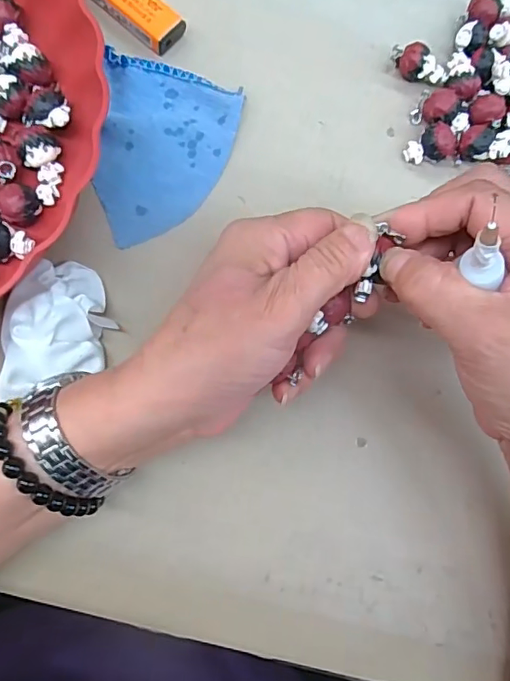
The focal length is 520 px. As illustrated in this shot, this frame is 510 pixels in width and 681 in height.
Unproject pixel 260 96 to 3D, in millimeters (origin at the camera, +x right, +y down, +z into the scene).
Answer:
(3, -140, 300)

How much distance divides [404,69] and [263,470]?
24.8 centimetres

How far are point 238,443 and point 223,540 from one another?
49 millimetres

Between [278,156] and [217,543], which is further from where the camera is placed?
[278,156]

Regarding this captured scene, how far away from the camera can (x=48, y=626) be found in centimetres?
30.4

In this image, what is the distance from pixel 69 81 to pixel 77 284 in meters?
0.109

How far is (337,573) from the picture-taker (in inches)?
10.54

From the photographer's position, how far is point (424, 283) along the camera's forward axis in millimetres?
200

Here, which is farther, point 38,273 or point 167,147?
point 167,147

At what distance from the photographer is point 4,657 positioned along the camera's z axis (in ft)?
0.965

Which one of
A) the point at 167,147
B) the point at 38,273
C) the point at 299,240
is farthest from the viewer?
the point at 167,147

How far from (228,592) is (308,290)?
161 millimetres

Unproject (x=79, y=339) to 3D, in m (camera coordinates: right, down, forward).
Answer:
(-0.086, 0.000, 0.258)

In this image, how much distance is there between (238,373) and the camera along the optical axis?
201mm

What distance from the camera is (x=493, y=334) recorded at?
0.189 meters

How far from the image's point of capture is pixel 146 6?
0.289m

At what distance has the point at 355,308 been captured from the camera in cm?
24.2

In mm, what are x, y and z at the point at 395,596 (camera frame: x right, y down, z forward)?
(73, 132, 270)

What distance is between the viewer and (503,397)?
0.196 meters

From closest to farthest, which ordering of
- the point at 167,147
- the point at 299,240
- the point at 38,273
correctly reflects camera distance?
1. the point at 299,240
2. the point at 38,273
3. the point at 167,147

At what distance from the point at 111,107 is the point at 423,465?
0.260m

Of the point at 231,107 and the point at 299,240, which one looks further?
the point at 231,107

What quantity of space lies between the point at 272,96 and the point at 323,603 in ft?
0.912
